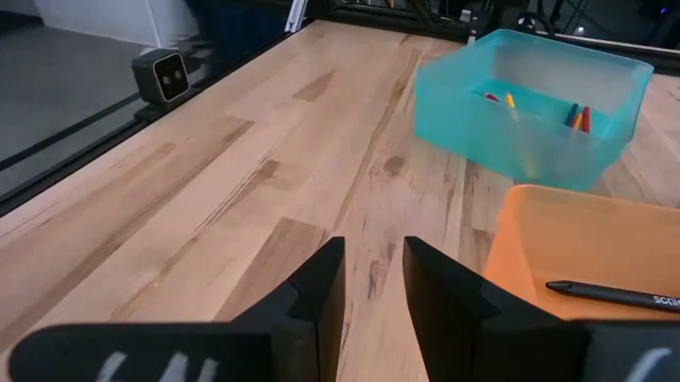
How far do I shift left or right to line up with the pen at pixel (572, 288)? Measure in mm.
right 134 mm
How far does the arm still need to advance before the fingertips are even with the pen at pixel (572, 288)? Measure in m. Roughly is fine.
0.09 m
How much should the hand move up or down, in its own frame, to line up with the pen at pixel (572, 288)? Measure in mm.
down 80 mm
